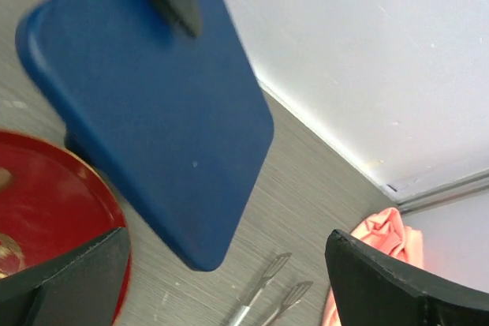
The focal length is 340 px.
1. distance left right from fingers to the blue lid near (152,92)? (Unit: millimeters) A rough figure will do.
41 millimetres to the left
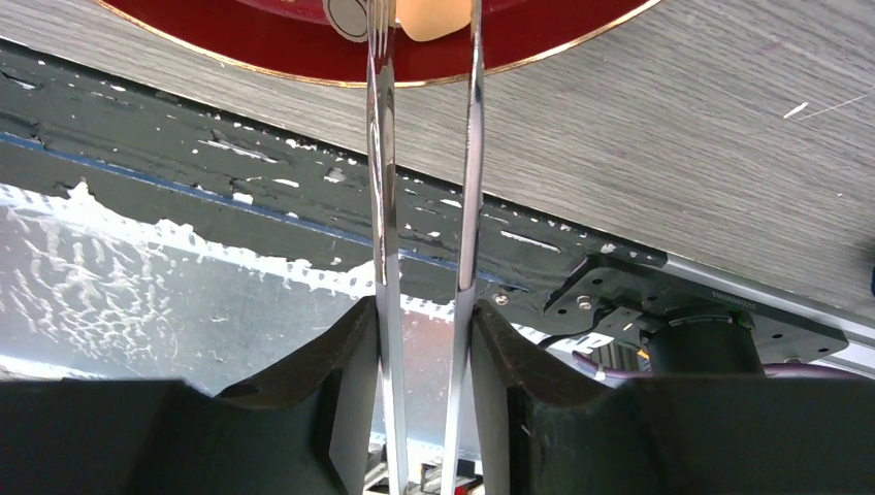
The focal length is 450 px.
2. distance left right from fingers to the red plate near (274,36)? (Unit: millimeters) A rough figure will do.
56 millimetres to the left
